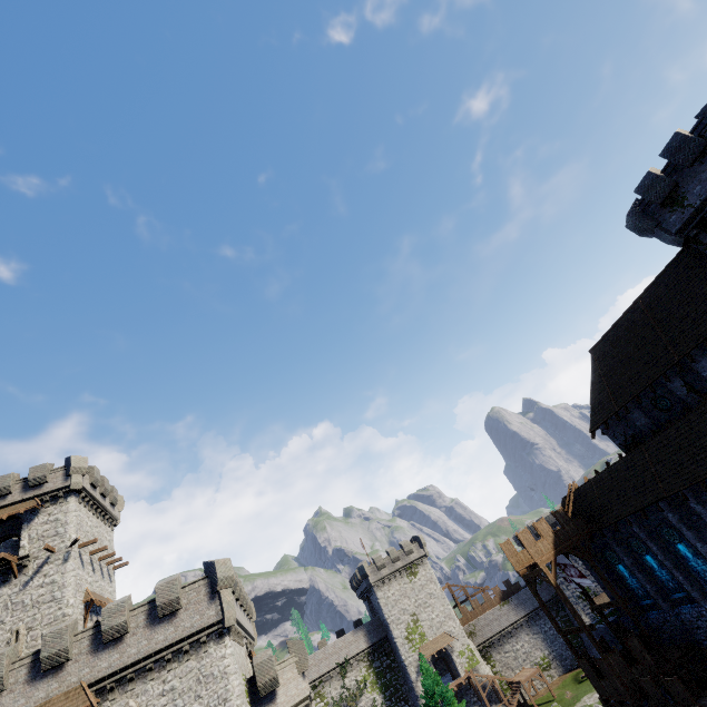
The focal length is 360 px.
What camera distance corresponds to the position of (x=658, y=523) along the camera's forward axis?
24.6 m

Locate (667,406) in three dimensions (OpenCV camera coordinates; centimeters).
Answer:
(2233, 381, 2539)

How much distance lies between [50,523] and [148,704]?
59.3ft

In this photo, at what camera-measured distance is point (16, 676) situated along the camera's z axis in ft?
65.7

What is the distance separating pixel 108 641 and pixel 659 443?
123 feet

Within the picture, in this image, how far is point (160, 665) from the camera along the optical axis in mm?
21366

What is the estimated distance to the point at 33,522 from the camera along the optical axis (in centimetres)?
3008

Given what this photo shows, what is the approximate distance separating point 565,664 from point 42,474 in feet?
224

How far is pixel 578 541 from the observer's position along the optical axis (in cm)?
2756

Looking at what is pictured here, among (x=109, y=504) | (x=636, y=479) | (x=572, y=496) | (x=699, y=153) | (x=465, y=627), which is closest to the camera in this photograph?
(x=699, y=153)

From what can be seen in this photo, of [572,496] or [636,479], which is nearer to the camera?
[636,479]

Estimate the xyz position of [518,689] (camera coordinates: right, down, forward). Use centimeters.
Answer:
(2059, 4204, 4462)

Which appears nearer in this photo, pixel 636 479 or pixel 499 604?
pixel 636 479

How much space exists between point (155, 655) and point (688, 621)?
34410 millimetres

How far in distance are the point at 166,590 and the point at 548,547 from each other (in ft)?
89.2

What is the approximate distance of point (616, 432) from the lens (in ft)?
95.1

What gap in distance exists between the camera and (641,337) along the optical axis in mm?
26862

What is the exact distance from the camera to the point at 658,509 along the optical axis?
23860 mm

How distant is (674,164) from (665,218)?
3069 millimetres

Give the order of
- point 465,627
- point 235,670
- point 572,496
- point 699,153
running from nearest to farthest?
point 699,153 → point 235,670 → point 572,496 → point 465,627

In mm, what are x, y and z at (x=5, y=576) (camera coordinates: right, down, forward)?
(-26824, 17145, 27401)

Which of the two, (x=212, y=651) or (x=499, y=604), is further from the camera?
(x=499, y=604)

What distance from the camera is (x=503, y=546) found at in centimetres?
2973
